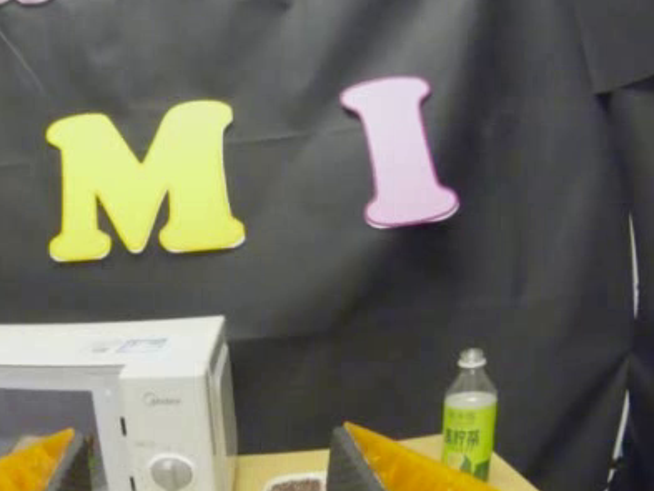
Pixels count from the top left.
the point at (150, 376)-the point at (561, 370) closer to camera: point at (150, 376)
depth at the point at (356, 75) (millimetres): 933
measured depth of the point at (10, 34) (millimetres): 809
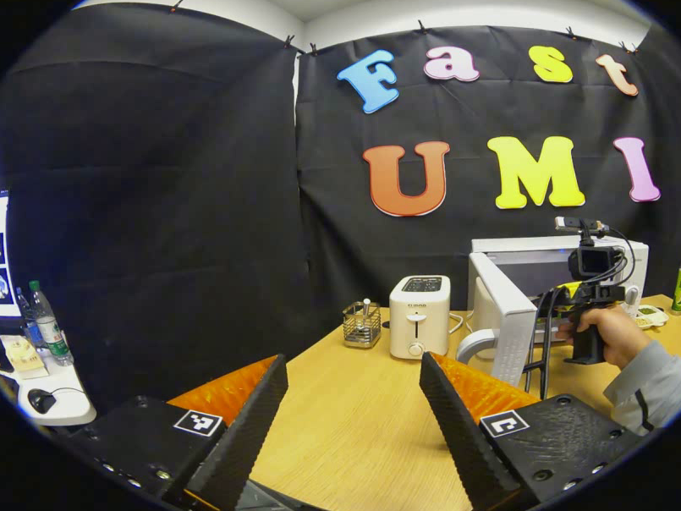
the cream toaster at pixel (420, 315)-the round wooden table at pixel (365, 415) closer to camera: round wooden table
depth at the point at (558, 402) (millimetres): 61
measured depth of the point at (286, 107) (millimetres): 900
